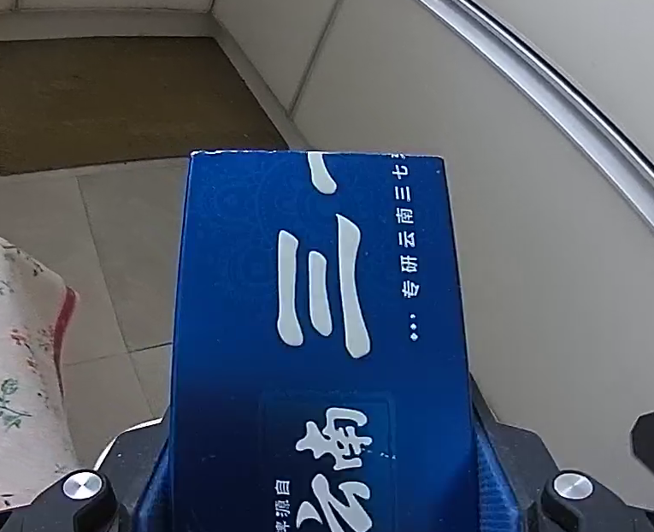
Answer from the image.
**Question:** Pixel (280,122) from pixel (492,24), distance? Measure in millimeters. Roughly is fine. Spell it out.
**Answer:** Four hundred ninety-three millimetres

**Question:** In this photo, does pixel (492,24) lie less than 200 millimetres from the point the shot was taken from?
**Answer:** No

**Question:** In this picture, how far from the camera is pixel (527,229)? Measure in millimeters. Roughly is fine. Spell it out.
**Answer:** Four hundred ninety-six millimetres

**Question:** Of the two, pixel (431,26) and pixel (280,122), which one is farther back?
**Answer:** Pixel (280,122)

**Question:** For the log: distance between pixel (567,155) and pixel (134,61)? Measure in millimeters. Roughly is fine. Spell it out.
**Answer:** Eight hundred one millimetres

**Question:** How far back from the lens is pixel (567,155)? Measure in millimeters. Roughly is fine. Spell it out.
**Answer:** Four hundred forty-five millimetres

